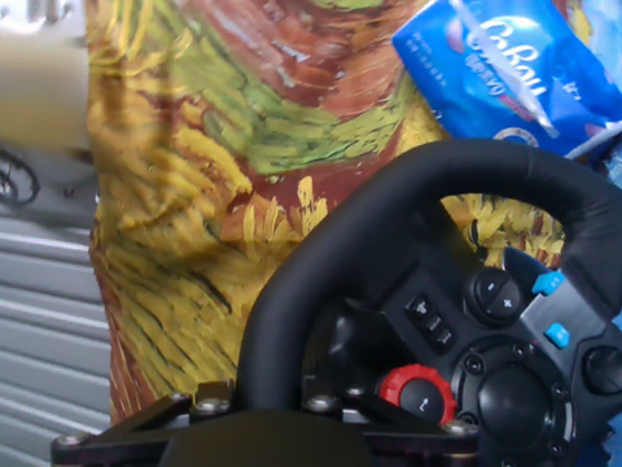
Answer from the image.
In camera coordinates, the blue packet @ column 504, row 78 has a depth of 39.0 cm.
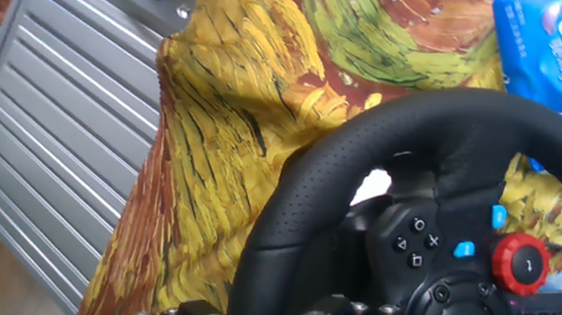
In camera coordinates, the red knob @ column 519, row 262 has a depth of 32.1 cm.
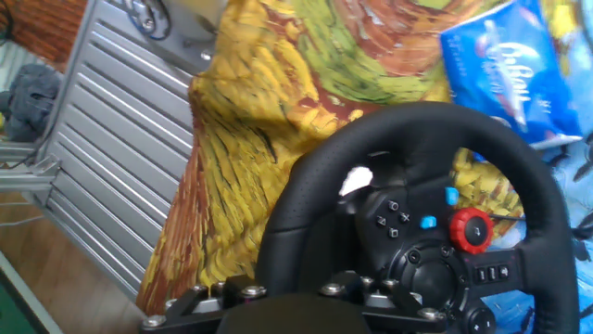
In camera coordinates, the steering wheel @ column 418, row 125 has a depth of 31.3 cm.
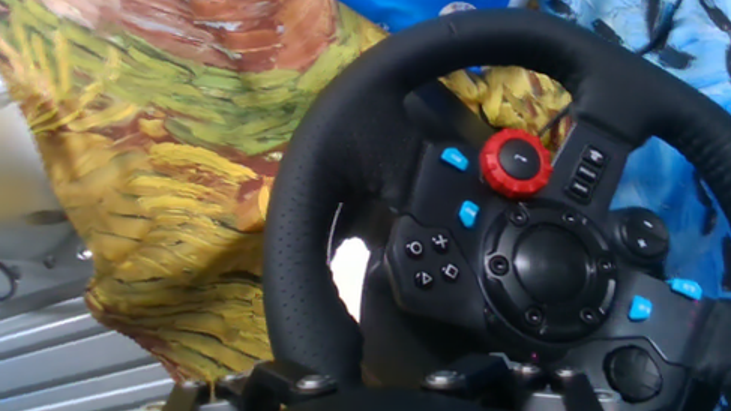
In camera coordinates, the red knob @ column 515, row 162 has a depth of 33.4 cm.
